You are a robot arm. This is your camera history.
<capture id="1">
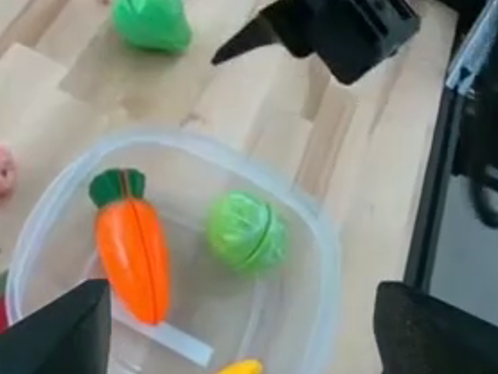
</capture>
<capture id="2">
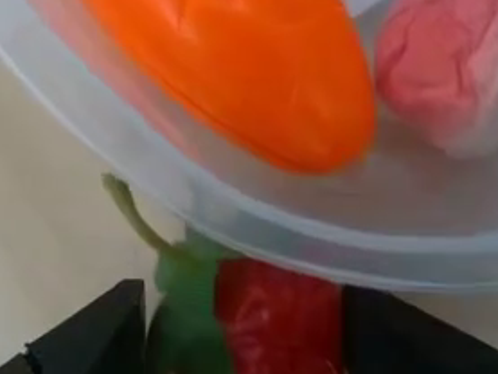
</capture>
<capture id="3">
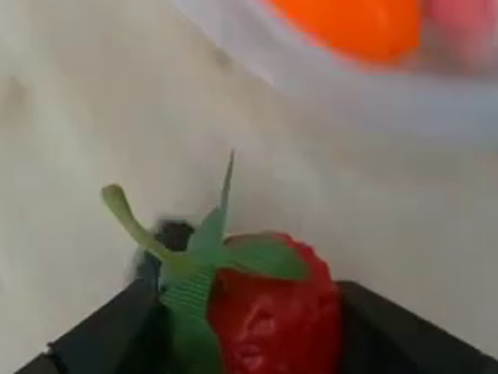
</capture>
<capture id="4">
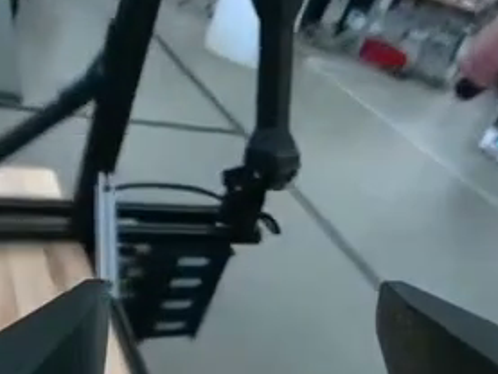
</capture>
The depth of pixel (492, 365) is 8 cm.
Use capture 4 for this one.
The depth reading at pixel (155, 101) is 346 cm.
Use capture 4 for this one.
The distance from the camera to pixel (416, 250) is 289 cm.
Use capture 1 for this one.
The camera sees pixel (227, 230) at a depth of 34 cm.
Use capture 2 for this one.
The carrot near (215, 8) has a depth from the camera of 8 cm.
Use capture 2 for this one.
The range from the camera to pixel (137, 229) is 12 cm.
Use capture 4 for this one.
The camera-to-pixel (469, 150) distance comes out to 465 cm.
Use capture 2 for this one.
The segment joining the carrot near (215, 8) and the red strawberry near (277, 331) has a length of 5 cm.
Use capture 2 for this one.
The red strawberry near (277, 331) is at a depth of 10 cm.
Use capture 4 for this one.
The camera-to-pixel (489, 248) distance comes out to 321 cm.
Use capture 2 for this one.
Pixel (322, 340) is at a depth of 10 cm.
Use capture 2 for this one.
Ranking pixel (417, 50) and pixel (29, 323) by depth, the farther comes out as pixel (29, 323).
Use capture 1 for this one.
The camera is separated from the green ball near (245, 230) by 34 cm.
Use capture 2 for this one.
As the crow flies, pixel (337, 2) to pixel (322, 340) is 6 cm.
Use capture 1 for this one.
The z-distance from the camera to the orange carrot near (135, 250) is 31 cm.
